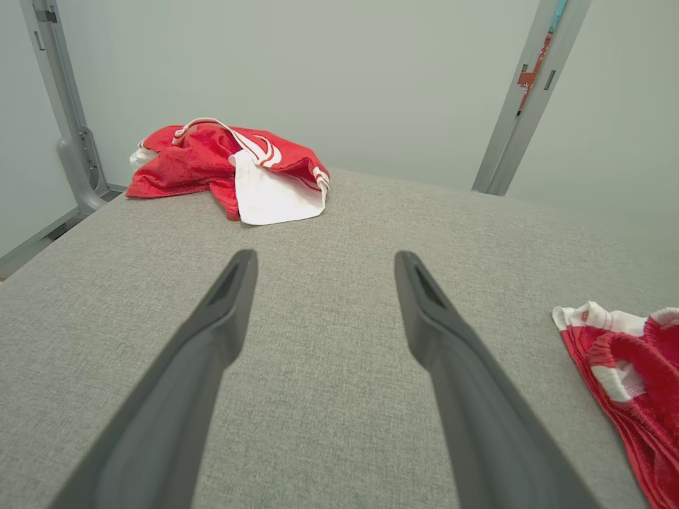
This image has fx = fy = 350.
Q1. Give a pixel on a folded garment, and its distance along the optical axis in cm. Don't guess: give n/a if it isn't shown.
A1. (676, 381), 19.9 cm

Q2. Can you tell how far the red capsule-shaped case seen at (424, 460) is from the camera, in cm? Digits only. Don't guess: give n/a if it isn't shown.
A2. n/a

